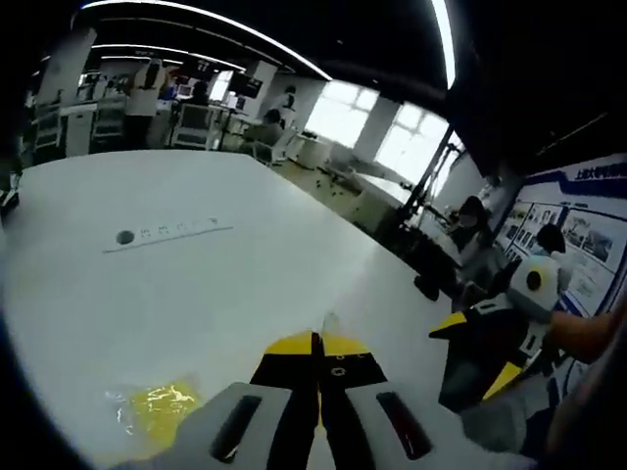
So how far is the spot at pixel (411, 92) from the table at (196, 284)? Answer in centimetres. 495.5 cm
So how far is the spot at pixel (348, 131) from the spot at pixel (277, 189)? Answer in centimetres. 473.6 cm
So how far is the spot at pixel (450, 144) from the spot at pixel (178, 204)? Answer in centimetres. 186.6 cm
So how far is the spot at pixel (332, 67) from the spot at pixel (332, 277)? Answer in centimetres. 541.0 cm
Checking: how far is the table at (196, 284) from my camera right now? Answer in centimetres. 28.3 cm
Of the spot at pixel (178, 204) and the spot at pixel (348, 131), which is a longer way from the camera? the spot at pixel (348, 131)
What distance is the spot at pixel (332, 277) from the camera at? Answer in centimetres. 45.2 cm
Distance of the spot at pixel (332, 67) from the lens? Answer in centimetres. 384.2 cm
